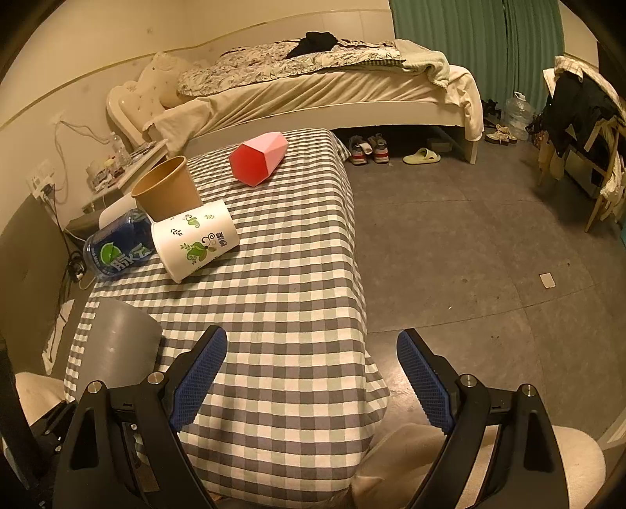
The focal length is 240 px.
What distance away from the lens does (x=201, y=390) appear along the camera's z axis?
0.079 metres

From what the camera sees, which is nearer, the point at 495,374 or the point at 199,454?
the point at 199,454

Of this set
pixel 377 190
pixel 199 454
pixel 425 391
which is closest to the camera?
pixel 425 391

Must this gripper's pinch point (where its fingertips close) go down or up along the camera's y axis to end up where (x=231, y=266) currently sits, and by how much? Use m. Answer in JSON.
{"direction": "up", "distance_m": 0.033}

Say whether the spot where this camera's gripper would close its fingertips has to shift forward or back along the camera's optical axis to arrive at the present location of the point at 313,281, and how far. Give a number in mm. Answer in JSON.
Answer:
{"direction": "forward", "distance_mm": 81}

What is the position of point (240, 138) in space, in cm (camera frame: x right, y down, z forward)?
(-38.2, -66.2, 112.0)

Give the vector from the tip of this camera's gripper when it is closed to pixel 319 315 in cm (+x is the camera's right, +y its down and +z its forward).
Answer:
(0.5, 0.5, 5.9)

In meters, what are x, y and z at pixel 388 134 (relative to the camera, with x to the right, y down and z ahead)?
(0.515, -0.869, 1.414)

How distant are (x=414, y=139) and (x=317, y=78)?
2.669 ft

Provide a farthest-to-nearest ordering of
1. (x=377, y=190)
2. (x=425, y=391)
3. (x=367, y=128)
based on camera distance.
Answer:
(x=367, y=128) > (x=377, y=190) > (x=425, y=391)

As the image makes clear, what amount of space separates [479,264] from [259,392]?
0.899 metres

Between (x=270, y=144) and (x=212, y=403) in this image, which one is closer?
(x=212, y=403)

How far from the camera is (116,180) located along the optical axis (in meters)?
0.776

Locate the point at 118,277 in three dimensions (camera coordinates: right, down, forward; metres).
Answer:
(-0.285, 0.021, 0.270)

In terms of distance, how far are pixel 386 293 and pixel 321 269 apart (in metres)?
0.602

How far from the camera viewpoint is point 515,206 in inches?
35.39

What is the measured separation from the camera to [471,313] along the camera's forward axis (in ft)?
2.122

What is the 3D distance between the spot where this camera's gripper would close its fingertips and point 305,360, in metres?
0.050

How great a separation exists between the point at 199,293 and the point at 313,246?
0.412ft

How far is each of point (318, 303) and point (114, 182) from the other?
1134 mm

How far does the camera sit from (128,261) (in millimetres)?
265

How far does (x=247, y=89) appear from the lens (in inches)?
38.01

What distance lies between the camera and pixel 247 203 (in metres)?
0.310

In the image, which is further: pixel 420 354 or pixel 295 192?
pixel 295 192

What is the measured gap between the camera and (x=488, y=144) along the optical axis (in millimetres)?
1348

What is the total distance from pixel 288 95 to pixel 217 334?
1.230 metres

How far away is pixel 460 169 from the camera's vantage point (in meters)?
1.152
